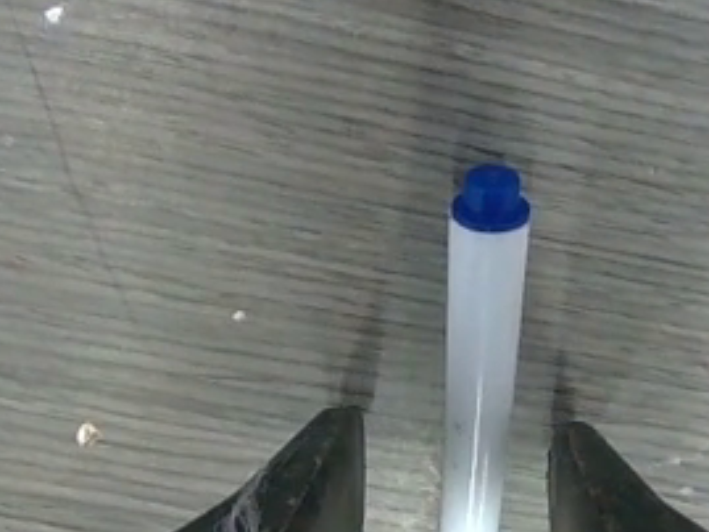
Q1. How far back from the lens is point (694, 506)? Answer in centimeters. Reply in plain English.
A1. Along the camera's viewing axis, point (694, 506) is 15.5 centimeters out.

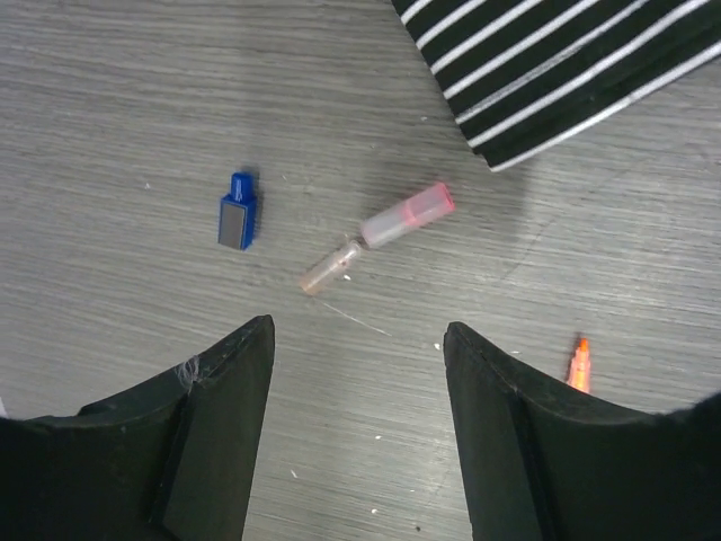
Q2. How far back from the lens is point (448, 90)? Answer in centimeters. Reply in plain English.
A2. Along the camera's viewing axis, point (448, 90) is 15.2 centimeters out.

